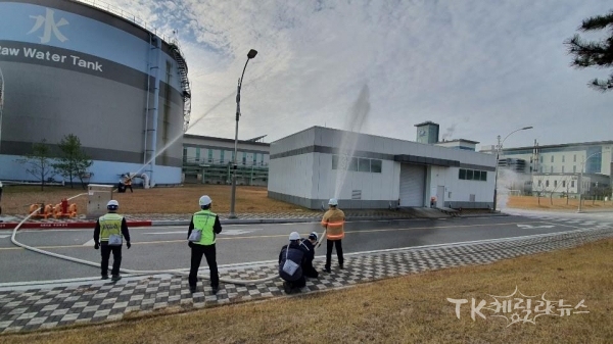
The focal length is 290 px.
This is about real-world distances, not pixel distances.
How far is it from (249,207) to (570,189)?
311ft

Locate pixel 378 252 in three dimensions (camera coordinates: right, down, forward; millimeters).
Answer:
(2630, 2947, 10586)

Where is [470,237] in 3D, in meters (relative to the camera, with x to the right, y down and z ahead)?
(8.43, 3.36, 14.91)

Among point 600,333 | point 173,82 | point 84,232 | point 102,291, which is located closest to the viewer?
point 600,333

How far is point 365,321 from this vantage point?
413 centimetres

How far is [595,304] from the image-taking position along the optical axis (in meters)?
4.46

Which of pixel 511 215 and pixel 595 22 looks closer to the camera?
pixel 595 22

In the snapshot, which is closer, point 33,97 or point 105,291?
point 105,291

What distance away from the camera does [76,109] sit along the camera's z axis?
102 ft

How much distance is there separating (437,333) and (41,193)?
1210 inches

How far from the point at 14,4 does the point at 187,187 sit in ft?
90.6

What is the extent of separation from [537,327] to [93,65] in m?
40.5

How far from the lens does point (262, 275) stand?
24.0 feet

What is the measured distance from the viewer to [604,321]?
12.6 feet

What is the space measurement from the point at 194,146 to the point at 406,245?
6213 cm

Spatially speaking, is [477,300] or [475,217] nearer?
[477,300]

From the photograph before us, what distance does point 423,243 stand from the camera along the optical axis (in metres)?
12.6

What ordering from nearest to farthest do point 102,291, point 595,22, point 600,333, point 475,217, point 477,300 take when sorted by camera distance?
point 600,333 → point 477,300 → point 102,291 → point 595,22 → point 475,217

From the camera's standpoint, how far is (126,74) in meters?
34.1

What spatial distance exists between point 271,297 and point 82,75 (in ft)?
120

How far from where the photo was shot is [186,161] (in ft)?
212

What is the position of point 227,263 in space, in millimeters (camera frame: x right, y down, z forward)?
(-2277, 2644, 8336)

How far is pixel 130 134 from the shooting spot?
1375 inches
